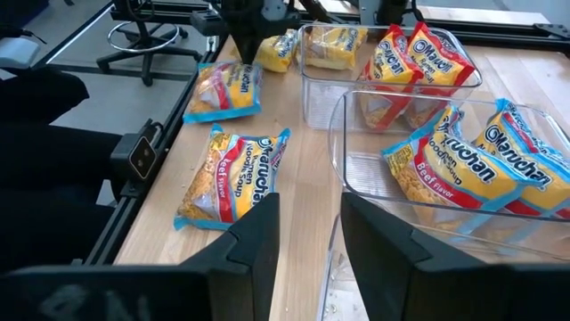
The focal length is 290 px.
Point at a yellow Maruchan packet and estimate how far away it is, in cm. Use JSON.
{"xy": [331, 43], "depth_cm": 55.2}
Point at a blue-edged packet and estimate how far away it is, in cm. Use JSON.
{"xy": [224, 99], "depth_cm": 44.1}
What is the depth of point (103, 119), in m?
1.684
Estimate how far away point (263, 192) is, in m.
0.324
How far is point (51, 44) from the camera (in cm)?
227.3
